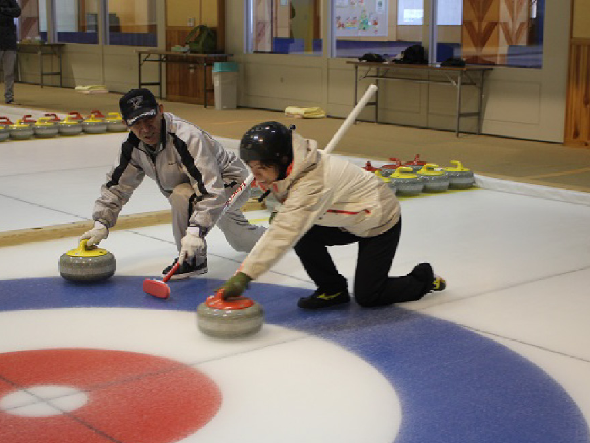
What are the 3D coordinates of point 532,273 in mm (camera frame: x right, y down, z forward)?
(1352, 294, 5531)

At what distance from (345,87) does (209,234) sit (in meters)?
7.21

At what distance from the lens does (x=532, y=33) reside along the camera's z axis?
1106 centimetres

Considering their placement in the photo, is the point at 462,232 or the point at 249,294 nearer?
the point at 249,294

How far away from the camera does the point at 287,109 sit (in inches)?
541

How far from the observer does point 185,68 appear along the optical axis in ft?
51.9

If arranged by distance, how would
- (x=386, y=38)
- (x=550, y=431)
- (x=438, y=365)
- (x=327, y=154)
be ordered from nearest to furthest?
(x=550, y=431)
(x=438, y=365)
(x=327, y=154)
(x=386, y=38)

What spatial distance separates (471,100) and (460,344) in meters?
7.86

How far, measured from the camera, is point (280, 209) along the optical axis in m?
4.56

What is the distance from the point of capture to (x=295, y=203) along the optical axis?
4.34 m

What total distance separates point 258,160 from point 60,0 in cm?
1619

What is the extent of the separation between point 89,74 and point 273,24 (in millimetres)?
5248

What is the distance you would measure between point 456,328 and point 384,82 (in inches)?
342

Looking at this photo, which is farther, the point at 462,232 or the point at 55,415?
the point at 462,232

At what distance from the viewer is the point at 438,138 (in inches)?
448

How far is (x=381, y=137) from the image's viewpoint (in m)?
11.5

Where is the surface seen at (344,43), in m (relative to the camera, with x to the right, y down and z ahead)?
(0.68, -2.47, 13.52)

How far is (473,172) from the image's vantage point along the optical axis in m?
8.61

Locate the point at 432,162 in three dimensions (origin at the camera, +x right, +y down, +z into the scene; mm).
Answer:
(1326, -566, 9406)

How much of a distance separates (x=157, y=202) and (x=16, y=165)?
2.40 meters

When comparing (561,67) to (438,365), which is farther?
(561,67)

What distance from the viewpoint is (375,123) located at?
12.9 metres

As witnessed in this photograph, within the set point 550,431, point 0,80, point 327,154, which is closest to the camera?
point 550,431
